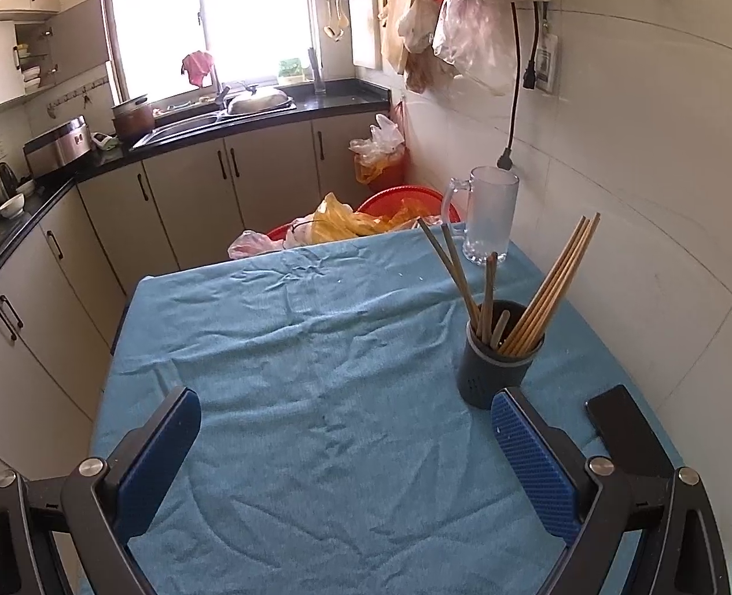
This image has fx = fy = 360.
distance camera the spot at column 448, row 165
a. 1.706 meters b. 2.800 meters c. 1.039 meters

c

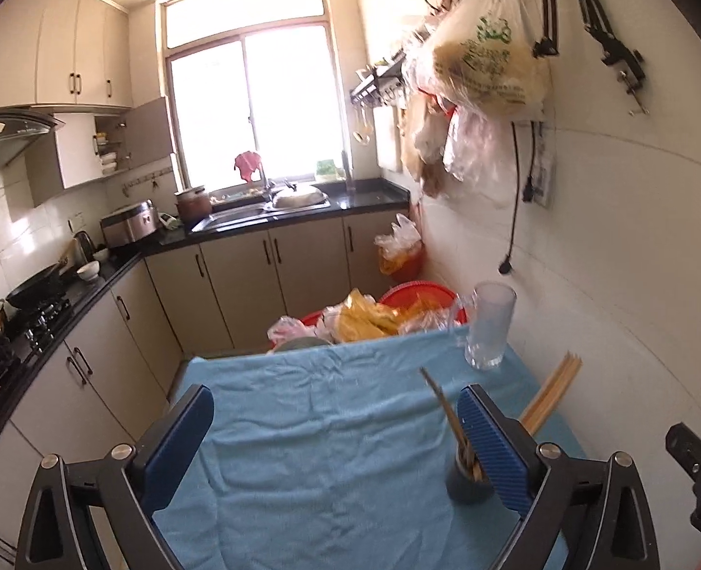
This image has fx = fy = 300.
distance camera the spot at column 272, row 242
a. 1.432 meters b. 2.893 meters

a

